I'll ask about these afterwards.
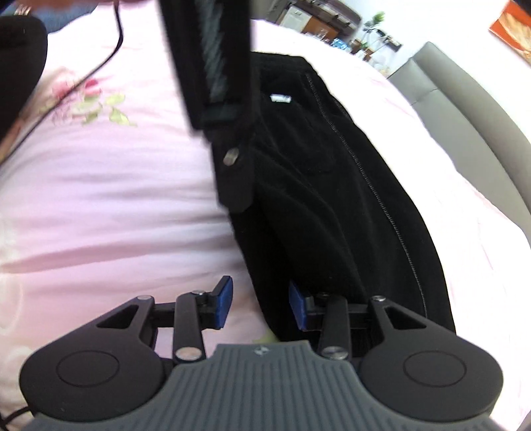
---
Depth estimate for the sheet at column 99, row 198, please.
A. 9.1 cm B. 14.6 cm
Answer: B.
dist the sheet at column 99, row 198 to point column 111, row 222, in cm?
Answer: 2.2 cm
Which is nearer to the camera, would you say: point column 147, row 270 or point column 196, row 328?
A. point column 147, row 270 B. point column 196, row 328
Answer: B.
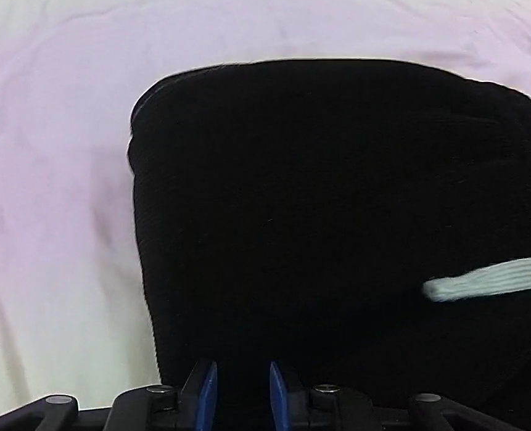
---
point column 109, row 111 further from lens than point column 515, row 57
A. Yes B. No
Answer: B.
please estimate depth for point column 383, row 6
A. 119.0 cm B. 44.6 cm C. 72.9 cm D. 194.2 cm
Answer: B.
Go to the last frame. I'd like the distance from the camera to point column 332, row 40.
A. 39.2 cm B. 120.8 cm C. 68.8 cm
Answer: A.
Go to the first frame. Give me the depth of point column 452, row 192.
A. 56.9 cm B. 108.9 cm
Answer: A.
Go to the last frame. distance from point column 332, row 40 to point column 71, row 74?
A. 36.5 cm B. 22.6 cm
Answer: B.
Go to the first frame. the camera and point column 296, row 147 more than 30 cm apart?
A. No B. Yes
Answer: A.
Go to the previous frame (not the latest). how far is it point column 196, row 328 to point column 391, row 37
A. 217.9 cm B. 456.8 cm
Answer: A.
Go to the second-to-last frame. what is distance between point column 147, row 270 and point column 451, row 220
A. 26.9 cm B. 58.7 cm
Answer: B.
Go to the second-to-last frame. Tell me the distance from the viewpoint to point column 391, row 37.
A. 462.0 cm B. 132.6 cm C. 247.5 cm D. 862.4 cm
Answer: B.
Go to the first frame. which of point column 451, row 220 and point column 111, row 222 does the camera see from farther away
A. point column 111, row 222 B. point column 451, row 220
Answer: B.
